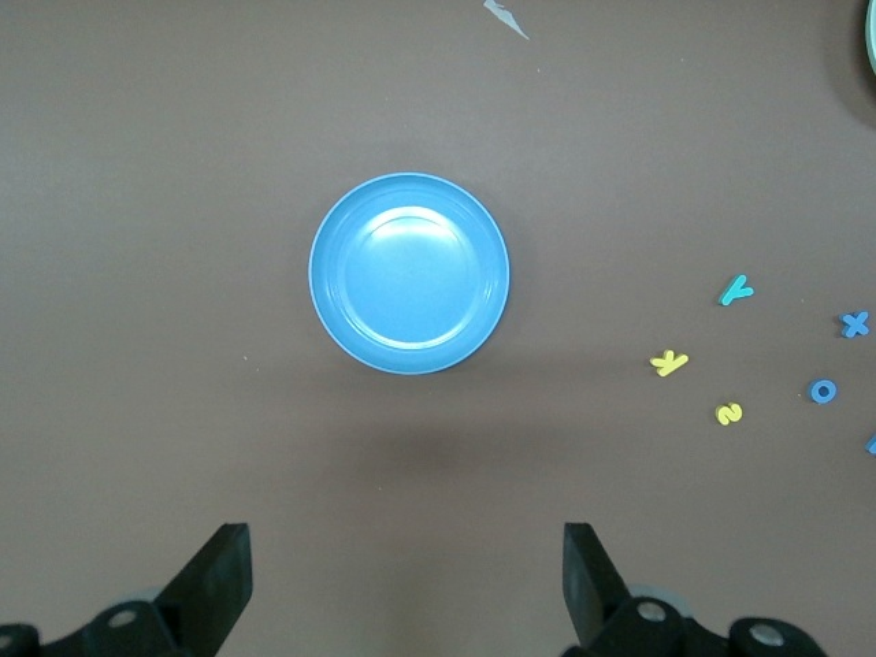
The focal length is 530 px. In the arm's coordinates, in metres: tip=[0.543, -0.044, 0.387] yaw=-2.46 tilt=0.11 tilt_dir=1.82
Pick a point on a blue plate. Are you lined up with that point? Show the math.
Blue plate: pixel (408, 256)
Spot straight below the gripper: (448, 326)
Error right in the picture ~ -0.039 m
Error up in the picture ~ 0.071 m
Picture right, in the arm's axes = (cos(yaw), sin(yaw)) = (cos(-2.46), sin(-2.46)) = (-0.777, -0.630)
Picture up, in the arm's axes = (-sin(yaw), cos(yaw)) = (0.630, -0.777)
Move = error right * picture right + error up * picture up = -0.039 * (-0.777, -0.630) + 0.071 * (0.630, -0.777) = (0.075, -0.031) m
Goal = tip + move = (0.543, -0.044) + (0.075, -0.031) = (0.618, -0.075) m
Length of the move = sqrt(0.075**2 + (-0.031)**2) = 0.081 m
Lined up (within 0.02 m)? 0.081 >= 0.02, so no
